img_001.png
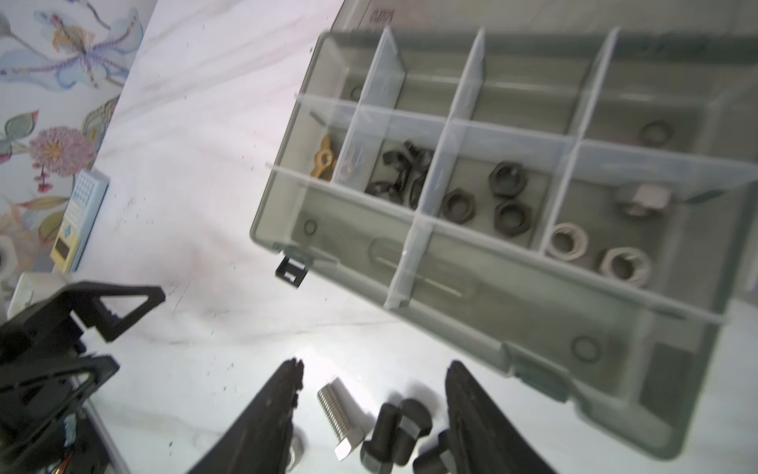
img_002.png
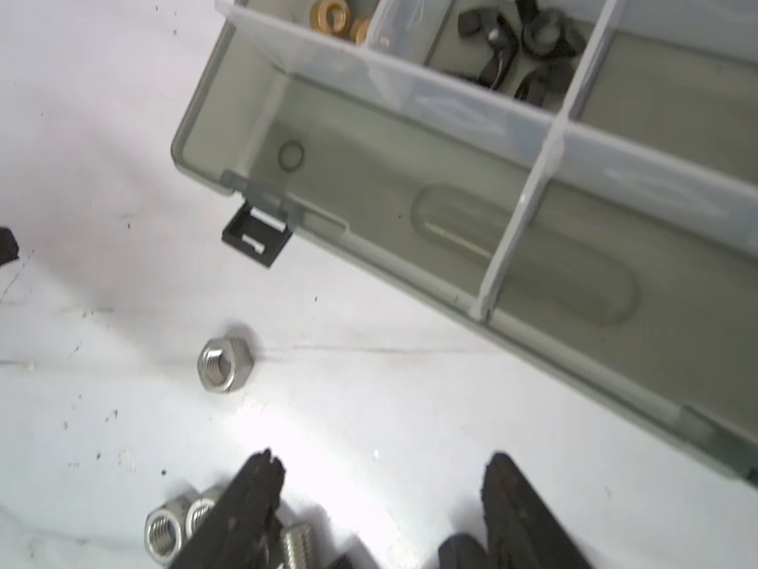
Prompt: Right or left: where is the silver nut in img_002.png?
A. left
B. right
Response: A. left

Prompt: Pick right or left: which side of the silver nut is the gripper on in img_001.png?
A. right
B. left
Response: B. left

